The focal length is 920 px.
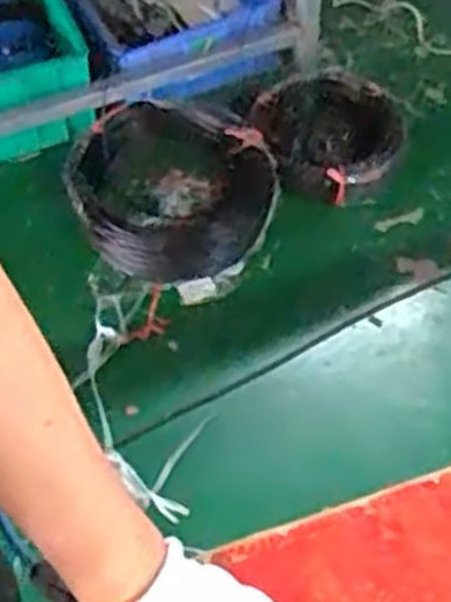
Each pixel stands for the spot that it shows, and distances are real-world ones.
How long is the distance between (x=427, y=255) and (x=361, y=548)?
3.803ft

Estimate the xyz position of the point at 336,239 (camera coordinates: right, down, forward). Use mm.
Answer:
(217, -122, 1808)

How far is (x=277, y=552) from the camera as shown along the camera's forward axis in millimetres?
700

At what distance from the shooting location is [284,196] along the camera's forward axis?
184.2cm

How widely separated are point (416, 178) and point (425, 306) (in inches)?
12.18

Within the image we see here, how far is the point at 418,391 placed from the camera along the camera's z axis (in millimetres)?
1638

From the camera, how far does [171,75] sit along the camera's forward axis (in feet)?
6.409

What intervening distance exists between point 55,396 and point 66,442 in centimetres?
2.4

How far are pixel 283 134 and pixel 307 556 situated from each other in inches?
54.06

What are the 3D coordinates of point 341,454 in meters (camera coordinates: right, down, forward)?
(0.197, 0.261, 1.586)

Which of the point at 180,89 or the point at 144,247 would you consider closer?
the point at 144,247

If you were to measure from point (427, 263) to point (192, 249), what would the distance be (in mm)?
453

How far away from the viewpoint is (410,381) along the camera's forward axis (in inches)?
64.94

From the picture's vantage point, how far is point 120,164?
1.865 meters

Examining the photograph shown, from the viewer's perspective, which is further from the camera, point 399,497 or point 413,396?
point 413,396

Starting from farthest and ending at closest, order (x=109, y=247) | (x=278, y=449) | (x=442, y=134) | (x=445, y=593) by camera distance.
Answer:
(x=442, y=134), (x=109, y=247), (x=278, y=449), (x=445, y=593)

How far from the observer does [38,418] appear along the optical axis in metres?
0.467

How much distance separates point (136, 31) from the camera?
2.107 meters

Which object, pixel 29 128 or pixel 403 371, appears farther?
pixel 29 128

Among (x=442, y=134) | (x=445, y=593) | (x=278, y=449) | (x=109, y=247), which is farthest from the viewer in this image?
(x=442, y=134)

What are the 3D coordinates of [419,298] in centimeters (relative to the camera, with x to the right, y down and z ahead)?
(36.1, -0.7, 173.3)

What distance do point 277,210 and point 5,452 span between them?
141.3 centimetres

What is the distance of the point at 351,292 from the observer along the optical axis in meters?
1.742
